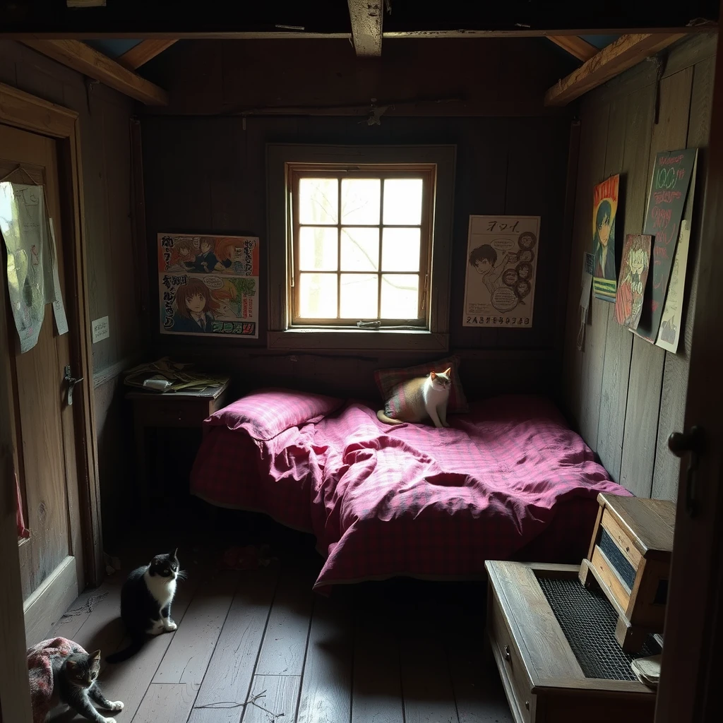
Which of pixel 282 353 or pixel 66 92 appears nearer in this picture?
pixel 66 92

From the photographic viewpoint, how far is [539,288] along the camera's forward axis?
370 cm

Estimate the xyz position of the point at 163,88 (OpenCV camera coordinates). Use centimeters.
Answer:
(-105, -145, 350)

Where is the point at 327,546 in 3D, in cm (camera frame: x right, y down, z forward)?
(-14, 77, 276)

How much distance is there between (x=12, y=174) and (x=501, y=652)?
7.53ft

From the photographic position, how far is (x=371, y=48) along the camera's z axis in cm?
270

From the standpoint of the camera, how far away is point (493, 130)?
354 centimetres

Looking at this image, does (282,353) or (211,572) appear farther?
(282,353)

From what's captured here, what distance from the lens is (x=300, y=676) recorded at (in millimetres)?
2301

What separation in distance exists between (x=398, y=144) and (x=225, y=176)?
964 mm

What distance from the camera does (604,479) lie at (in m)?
2.75

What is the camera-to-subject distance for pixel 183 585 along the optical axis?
2.87 m

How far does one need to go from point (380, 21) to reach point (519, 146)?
70.4 inches

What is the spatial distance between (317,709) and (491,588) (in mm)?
712

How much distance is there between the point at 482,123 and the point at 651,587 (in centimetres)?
258

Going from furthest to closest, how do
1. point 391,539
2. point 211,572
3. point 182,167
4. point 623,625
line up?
point 182,167, point 211,572, point 391,539, point 623,625

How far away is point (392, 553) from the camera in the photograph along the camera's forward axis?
2486 mm

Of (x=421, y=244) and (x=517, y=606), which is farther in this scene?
(x=421, y=244)

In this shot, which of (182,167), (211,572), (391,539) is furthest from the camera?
(182,167)

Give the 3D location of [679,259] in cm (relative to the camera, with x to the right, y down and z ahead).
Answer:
(105, -34, 218)

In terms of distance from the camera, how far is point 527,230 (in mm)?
3629

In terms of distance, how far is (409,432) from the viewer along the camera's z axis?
336cm

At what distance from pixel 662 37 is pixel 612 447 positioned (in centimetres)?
161
